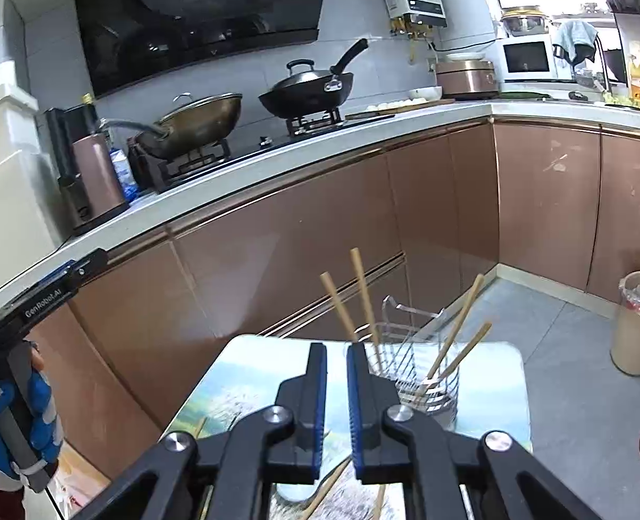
- Can you tell how far the white microwave located at <524, 57> is from the camera? Use mm. Roughly is fine.
- 1130 millimetres
- Can you tell how far the surface at <443, 151> is from the camera? Use mm. Roughly is fine.
- 928 millimetres
- Can you tell how far the surface at <479, 364> is from the camera? Use mm. Roughly is fine.
- 467 millimetres
- Can you tell how far the surface at <562, 157> is from the camera? Use mm. Roughly is fine.
- 850 millimetres
- Can you tell how far the white countertop located at <289, 154> is from the camera? Use mm. Roughly is fine.
- 663 millimetres
- Can you tell how far the surface at <199, 22> is from the camera? Use mm. Roughly is fine.
- 810 millimetres
